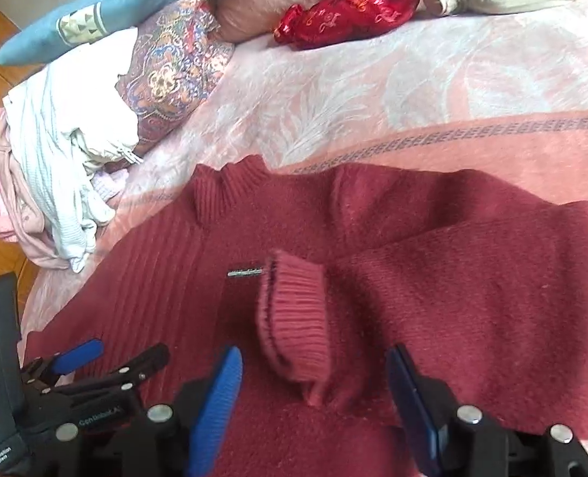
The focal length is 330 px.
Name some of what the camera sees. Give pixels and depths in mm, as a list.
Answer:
- pink bedspread (472, 79): 295 mm

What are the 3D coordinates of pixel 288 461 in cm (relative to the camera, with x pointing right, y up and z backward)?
(-0.6, -15.3, -19.1)

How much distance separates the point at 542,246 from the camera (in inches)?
6.43

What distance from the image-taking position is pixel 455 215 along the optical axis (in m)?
0.210

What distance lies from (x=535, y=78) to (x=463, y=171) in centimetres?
18.2

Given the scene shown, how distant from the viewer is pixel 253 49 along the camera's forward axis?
0.691 metres

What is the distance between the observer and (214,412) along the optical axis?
0.086 meters

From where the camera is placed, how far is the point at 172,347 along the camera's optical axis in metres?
0.307

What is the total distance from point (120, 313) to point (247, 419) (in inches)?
10.09

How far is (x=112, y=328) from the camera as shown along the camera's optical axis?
0.382 m

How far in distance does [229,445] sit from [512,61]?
19.07 inches

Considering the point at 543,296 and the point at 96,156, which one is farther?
the point at 96,156

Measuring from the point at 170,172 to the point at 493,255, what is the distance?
1.642 feet

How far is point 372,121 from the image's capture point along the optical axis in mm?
341

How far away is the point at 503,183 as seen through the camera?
20.1 cm

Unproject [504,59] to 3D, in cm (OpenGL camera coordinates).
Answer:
(23.9, 21.9, -28.8)

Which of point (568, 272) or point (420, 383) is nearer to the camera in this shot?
point (420, 383)

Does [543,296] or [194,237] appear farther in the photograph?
[194,237]
